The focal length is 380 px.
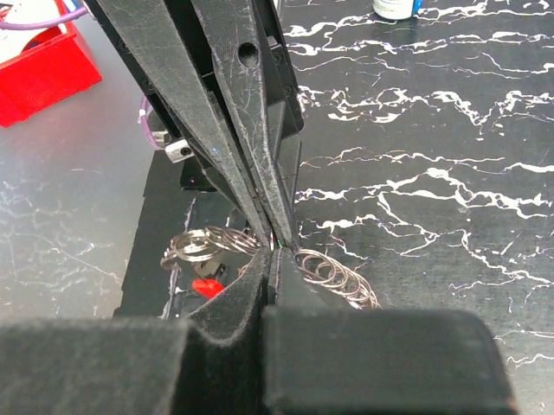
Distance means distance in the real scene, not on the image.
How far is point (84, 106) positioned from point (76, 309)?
28.2 cm

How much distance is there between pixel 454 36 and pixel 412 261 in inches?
12.12

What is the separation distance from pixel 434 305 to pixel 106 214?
1.155ft

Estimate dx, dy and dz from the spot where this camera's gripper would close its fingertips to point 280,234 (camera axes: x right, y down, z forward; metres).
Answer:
(0.003, -0.008, 0.000)

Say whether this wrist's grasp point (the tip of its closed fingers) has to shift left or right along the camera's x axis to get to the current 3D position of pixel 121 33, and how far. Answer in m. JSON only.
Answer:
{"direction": "left", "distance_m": 0.055}

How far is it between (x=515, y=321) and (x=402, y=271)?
0.098m

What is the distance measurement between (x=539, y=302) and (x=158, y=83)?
1.104 ft

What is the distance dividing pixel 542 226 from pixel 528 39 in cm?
25.4

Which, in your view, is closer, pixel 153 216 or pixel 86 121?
pixel 153 216

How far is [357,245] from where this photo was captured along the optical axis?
1.170ft

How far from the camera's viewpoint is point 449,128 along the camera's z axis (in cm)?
40.0

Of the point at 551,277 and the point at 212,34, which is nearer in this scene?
the point at 212,34

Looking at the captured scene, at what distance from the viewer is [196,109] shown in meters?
0.148

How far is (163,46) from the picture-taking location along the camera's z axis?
0.468ft

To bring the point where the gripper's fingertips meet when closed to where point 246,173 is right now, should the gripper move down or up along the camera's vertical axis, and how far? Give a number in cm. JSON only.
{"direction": "up", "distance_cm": 3.3}

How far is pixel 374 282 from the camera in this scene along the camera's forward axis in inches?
13.29

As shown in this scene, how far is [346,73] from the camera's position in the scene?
46.3 cm

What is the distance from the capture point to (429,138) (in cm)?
39.9

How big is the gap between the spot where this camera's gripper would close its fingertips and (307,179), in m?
0.259

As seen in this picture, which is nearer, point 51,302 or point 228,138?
point 228,138

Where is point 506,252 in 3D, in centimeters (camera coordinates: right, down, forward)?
(20.9, 4.0, 33.0)

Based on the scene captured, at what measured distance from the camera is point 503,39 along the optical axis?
44.8 cm

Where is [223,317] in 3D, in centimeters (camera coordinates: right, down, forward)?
(-1.1, 2.3, 7.8)

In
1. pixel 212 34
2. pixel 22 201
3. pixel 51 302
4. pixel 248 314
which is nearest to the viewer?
pixel 248 314

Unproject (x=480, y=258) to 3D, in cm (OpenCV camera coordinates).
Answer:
(18.5, 4.7, 33.0)

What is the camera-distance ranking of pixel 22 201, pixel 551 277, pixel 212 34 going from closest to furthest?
pixel 212 34 → pixel 551 277 → pixel 22 201

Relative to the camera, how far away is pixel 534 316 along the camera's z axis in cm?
30.1
